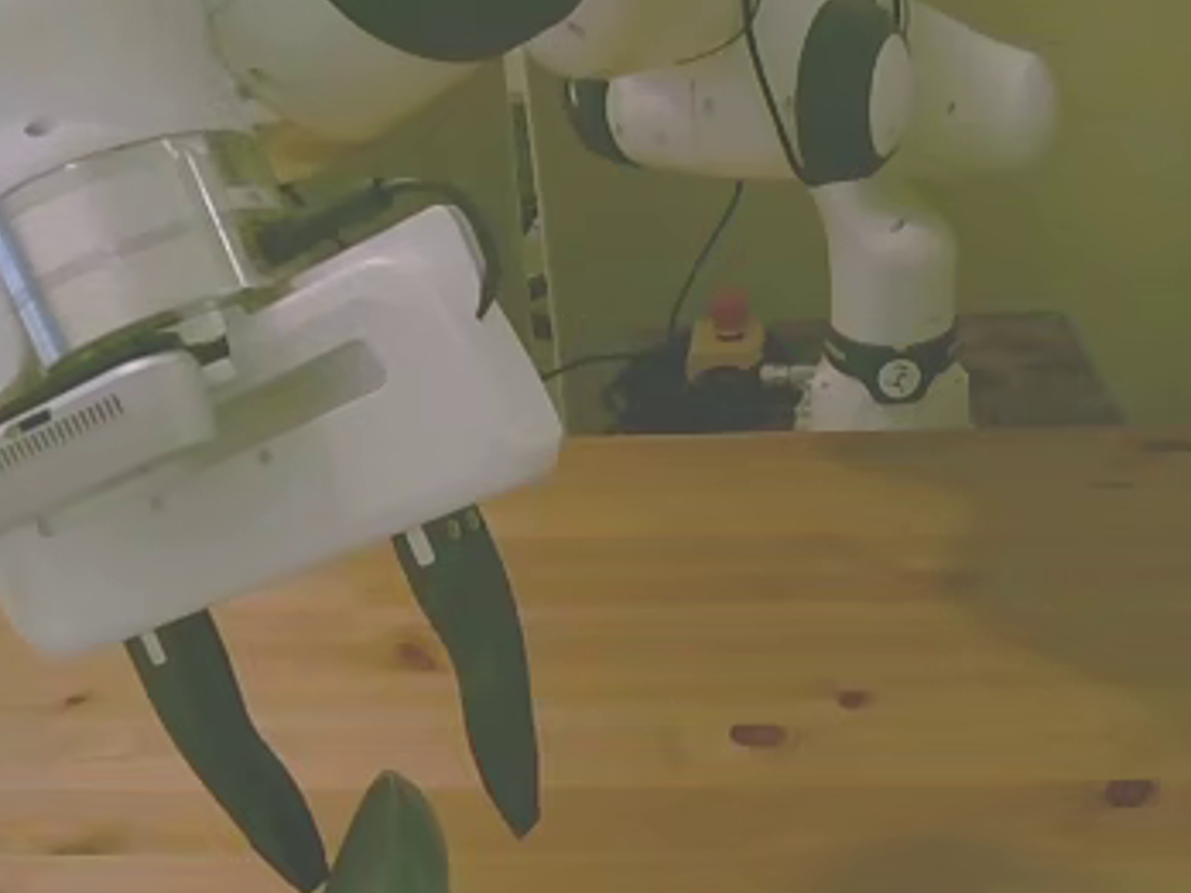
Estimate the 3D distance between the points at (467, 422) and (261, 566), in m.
0.085
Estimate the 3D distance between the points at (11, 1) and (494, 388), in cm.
16.1
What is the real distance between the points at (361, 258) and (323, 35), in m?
0.092
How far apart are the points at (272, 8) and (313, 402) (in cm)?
12.6
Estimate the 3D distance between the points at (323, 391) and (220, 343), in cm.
3.4
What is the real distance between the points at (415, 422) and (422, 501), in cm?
2.2
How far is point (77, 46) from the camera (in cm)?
36.0
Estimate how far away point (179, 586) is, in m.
0.409
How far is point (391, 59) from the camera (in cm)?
41.4
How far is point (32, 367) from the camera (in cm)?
37.9
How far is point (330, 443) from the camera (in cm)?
37.9
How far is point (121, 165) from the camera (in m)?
0.361
